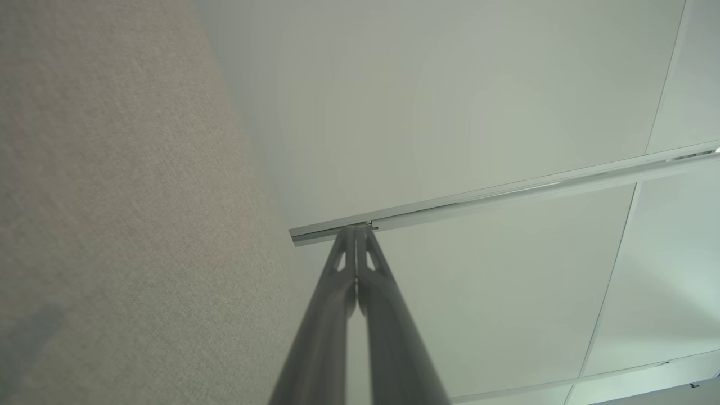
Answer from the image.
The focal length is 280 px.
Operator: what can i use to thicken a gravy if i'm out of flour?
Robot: a cornstarch slurry
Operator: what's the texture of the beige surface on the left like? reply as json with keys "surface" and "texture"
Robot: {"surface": "beige surface on the left", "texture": "fine, speckled, fabric-like"}
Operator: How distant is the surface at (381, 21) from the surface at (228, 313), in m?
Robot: Around 0.486 meters, point to point.
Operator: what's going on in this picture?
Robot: a grey two-fingered gripper points toward large pale panels divided by thin seams and a metallic strip, with a beige textured surface on the left.
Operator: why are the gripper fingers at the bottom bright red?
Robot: they're not red, they're grey
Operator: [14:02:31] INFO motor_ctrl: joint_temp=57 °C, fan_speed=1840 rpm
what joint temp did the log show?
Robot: the log showed a joint temp of 57 °C.
